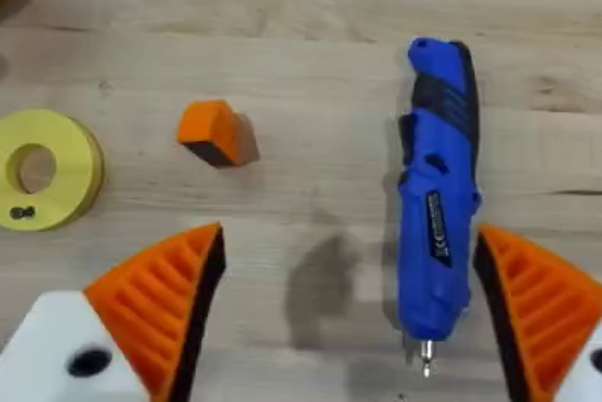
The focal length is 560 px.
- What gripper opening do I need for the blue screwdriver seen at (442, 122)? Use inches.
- 2.0 inches
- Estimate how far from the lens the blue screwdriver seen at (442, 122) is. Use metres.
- 0.366 metres
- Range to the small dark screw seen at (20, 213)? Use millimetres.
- 387 millimetres
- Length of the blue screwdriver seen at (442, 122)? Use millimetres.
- 198 millimetres
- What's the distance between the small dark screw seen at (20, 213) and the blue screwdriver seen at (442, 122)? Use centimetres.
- 29.7 centimetres
